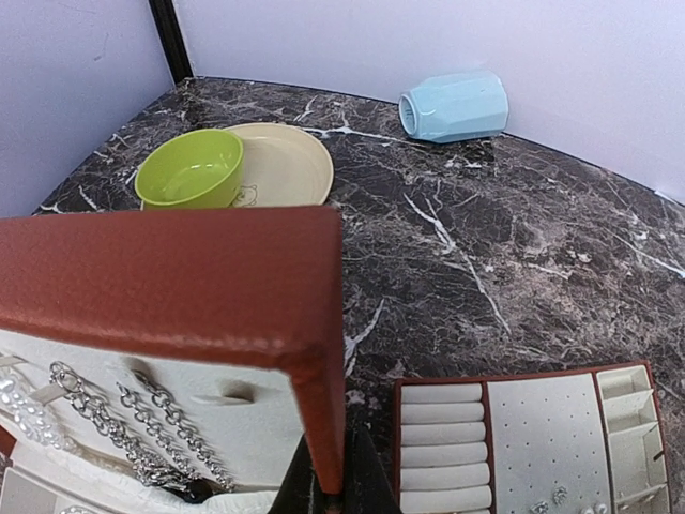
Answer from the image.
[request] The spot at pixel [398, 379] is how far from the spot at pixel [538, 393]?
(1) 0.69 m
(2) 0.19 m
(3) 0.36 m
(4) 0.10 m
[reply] 4
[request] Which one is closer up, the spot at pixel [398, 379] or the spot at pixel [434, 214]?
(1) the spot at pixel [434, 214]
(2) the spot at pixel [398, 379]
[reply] 2
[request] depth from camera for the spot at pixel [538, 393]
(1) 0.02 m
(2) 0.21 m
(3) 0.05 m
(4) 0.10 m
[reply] 2
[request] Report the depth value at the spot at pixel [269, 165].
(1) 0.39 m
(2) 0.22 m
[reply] 1
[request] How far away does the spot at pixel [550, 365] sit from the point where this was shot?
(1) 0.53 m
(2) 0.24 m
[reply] 2
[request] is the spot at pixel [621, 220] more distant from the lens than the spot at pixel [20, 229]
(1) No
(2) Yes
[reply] 2
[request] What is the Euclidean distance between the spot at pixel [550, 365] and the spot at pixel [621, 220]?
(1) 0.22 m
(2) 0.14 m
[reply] 1
